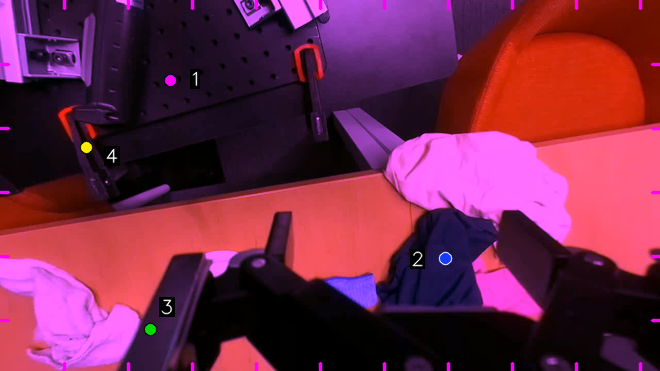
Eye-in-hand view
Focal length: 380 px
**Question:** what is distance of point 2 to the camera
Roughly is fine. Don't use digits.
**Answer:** six hundred fifty-five millimetres

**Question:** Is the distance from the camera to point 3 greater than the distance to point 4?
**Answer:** no

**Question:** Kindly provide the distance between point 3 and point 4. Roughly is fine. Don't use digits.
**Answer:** four hundred thirty-nine millimetres

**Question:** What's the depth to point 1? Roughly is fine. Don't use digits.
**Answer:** four hundred forty-five millimetres

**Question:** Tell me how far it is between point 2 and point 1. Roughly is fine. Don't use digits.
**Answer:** five hundred five millimetres

